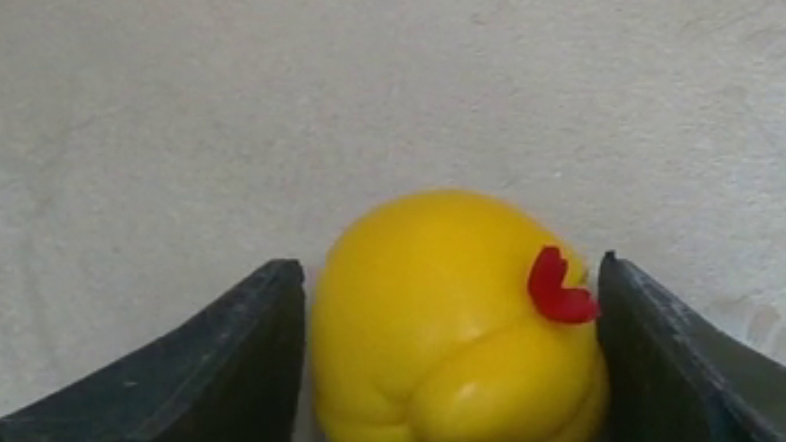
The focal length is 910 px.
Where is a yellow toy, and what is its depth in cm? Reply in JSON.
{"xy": [454, 330], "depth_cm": 9.4}
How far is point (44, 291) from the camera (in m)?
0.16
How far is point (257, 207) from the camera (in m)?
0.16
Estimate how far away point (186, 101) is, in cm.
17.5
